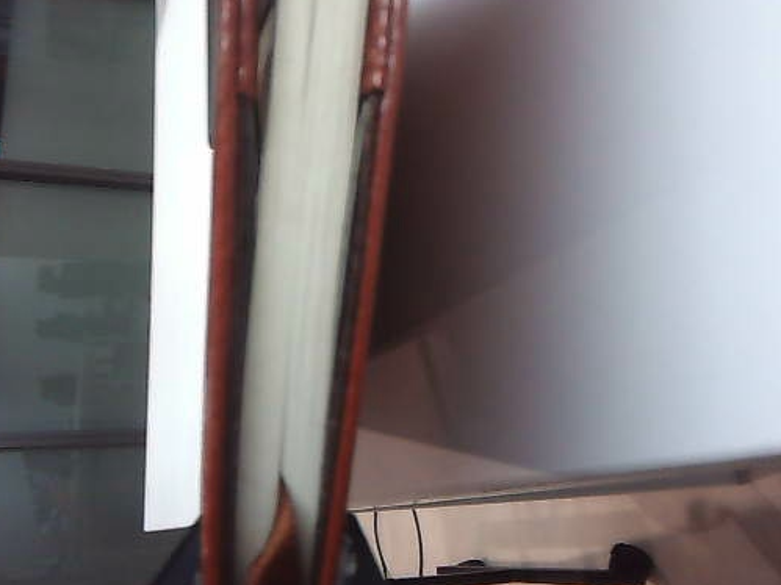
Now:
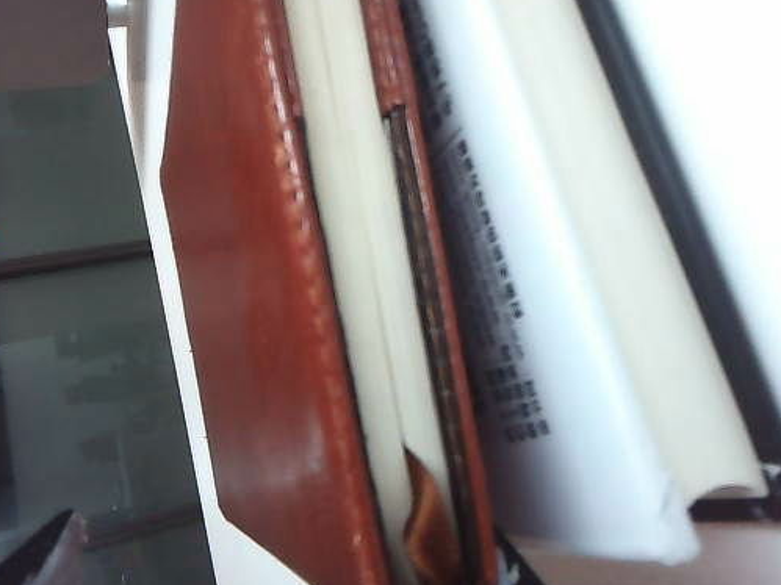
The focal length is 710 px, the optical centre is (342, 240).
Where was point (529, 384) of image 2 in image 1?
out of view
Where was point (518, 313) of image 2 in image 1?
out of view
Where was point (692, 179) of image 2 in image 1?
out of view
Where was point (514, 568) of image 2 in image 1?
on the gripper
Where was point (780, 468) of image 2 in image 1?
out of view
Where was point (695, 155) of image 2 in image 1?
out of view
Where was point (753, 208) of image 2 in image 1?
out of view
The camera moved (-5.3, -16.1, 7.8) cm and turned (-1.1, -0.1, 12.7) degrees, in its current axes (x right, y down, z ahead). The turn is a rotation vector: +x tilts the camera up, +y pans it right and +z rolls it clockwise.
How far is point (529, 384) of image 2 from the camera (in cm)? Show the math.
In image 1: out of view, so can't triangulate
Depth ≈ 10.7 cm
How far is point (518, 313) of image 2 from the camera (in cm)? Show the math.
In image 1: out of view, so can't triangulate
Depth ≈ 10.6 cm
